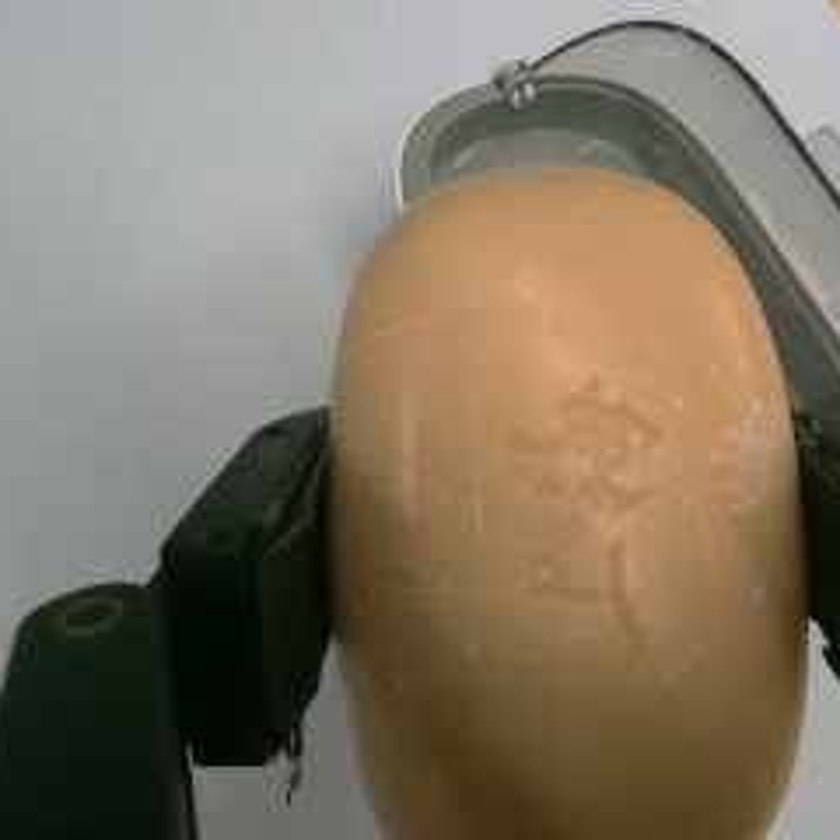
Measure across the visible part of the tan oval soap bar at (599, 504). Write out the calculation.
Actual span ≈ 5.2 cm
Edges: (330, 504), (799, 504)
Span in pixels = 799 - 330 = 469 px
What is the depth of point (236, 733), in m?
0.070
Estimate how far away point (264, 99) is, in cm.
22.1
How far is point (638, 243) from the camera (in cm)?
8.5
